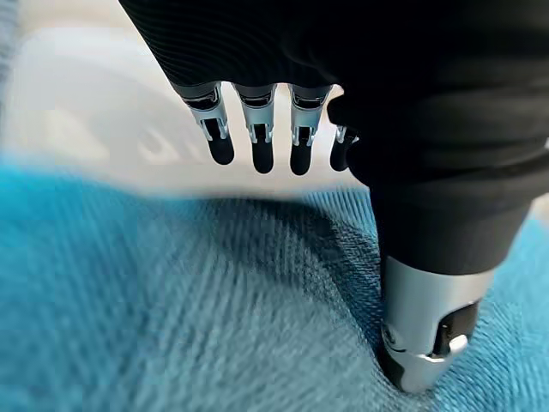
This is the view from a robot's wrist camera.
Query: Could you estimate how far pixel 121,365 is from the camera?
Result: around 2.4 inches
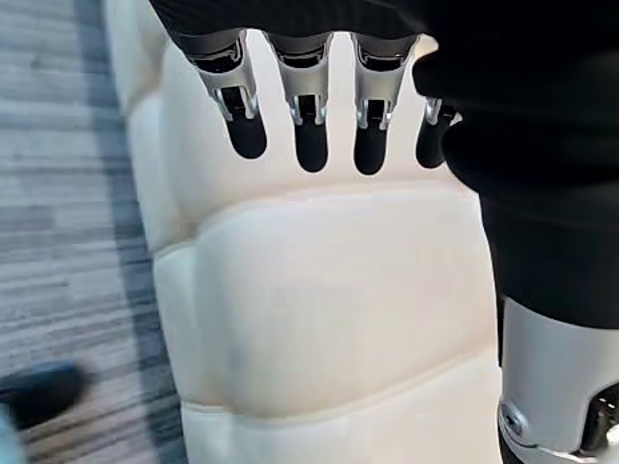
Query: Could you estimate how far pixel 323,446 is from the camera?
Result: around 12.2 inches
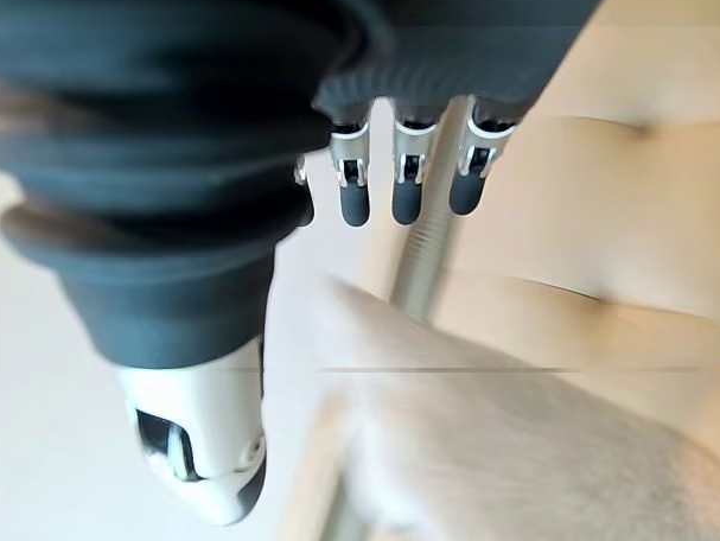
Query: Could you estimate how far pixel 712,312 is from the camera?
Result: around 13.9 inches
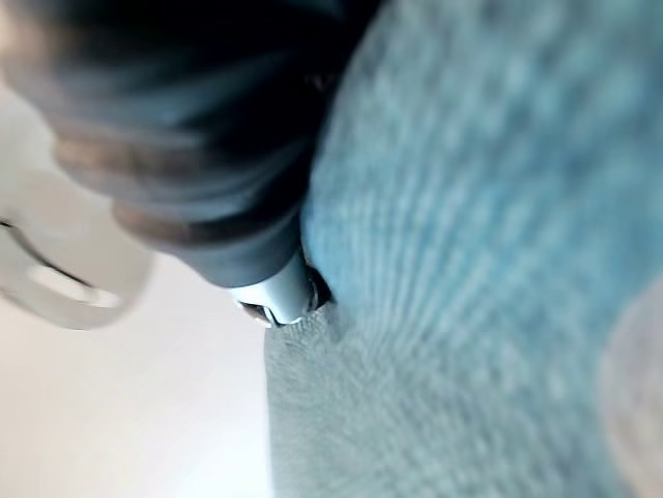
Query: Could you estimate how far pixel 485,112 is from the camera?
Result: around 1.9 inches
